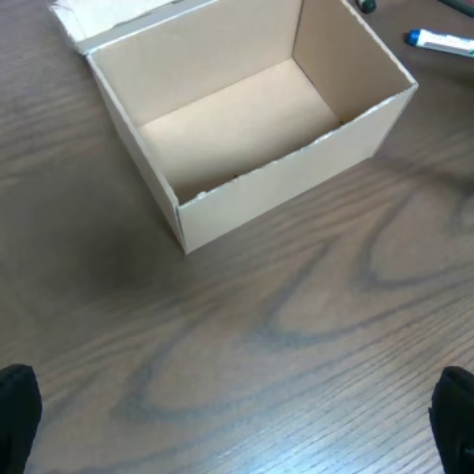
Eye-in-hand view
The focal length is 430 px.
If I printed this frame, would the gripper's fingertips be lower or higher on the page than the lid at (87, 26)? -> The gripper's fingertips are lower in the frame.
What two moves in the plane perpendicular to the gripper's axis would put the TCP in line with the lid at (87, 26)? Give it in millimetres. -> It's 139 millimetres left and 74 millimetres up in the gripper's frame.
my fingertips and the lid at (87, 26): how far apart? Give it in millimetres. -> About 414 millimetres from the lid at (87, 26).
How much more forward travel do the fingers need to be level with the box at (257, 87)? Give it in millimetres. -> 359 millimetres from the fingertips.
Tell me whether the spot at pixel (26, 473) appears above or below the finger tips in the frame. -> The spot at pixel (26, 473) appears below the finger tips in the frame.
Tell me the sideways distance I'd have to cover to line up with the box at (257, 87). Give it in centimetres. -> It comes to 2.3 centimetres right.
